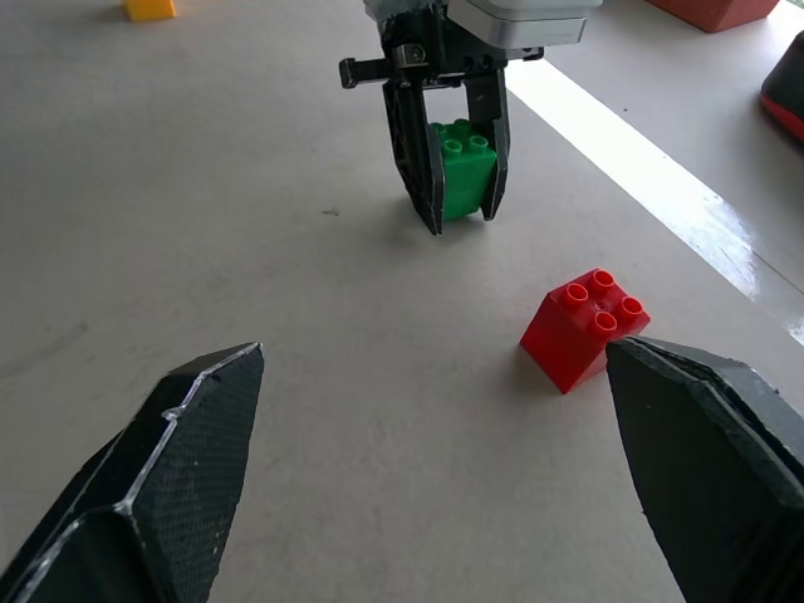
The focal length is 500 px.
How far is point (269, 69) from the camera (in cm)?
33.1
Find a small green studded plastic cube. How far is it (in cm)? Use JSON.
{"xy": [470, 162], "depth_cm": 22.9}
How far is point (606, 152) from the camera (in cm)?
31.5
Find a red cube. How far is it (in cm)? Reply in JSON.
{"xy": [587, 313], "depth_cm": 18.6}
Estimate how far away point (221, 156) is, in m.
0.27
